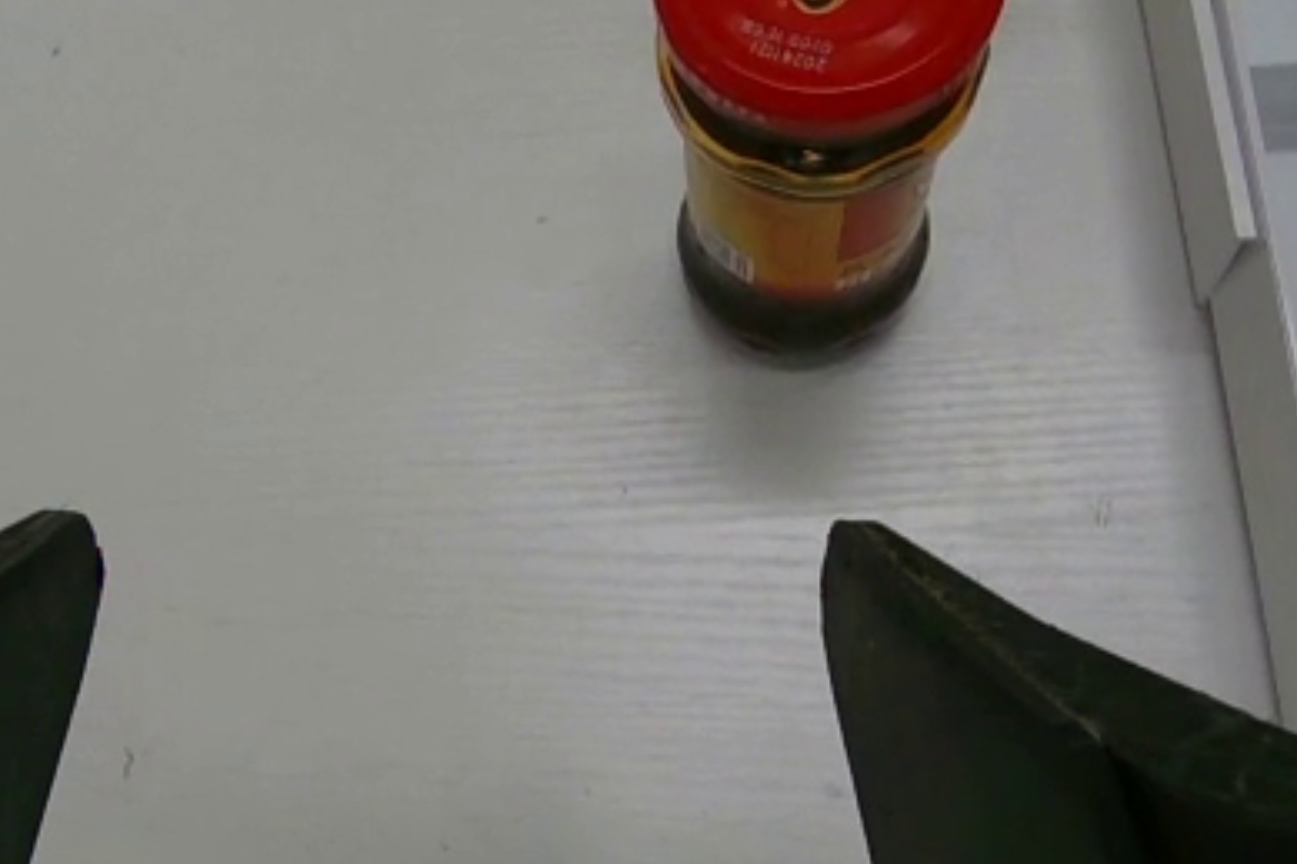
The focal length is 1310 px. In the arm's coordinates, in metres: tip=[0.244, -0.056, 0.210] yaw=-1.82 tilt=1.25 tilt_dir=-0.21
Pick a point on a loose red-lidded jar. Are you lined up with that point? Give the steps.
Loose red-lidded jar: pixel (831, 88)
Spot straight below the gripper: (587, 741)
Offset right in the picture ≈ 0.057 m
Offset up in the picture ≈ 0.099 m
Picture right, in the arm's axes = (cos(yaw), sin(yaw)) = (cos(-1.82), sin(-1.82)) = (-0.247, -0.969)
Picture up, in the arm's axes = (-sin(yaw), cos(yaw)) = (0.969, -0.247)
Move = offset right × picture right + offset up × picture up = 0.057 × (-0.247, -0.969) + 0.099 × (0.969, -0.247) = (0.082, -0.080) m
New position = tip + move = (0.244, -0.056) + (0.082, -0.080) = (0.326, -0.136) m
Distance to move = √(0.082² + (-0.080)²) = 0.115 m
Lined up (within 0.02 m)? 0.115 ≥ 0.02, so no
